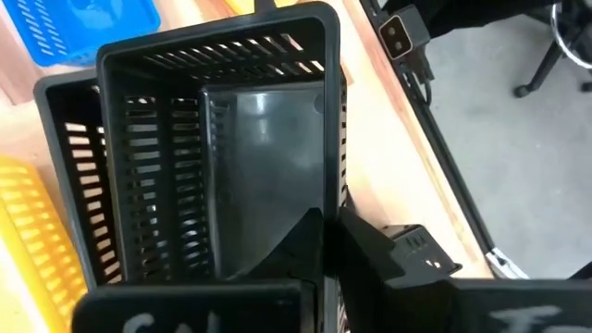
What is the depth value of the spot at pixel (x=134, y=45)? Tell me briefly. 11.8 cm from the camera.
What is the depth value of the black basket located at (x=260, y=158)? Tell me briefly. 16.3 cm from the camera.
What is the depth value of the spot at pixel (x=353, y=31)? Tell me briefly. 36.6 cm from the camera.
